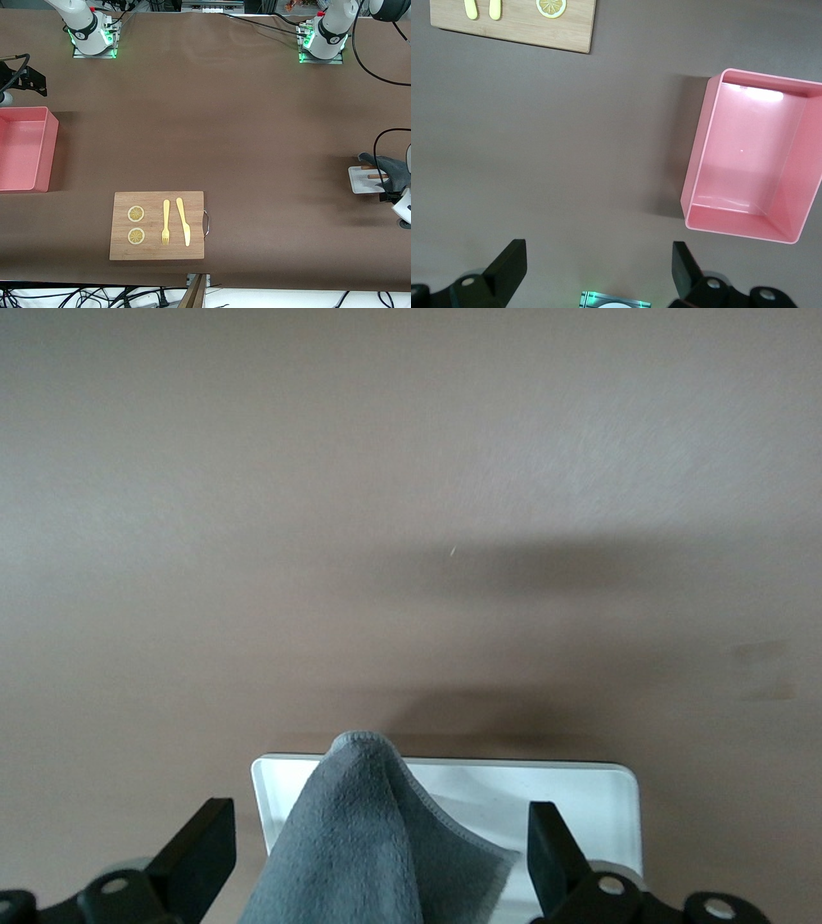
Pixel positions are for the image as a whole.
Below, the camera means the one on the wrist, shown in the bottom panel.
1. by how far is the cloth at <360, 847> above or below the gripper axis in the wrist cam image
Use millimetres.
down: 31
2. How far is the cloth at <360, 847> laterally from where the fingertips are, in millimetres?
left: 12
3. How far ahead, along the approach direction, is the cloth at <360, 847> from the gripper fingers, in millimetres? Number only.
31
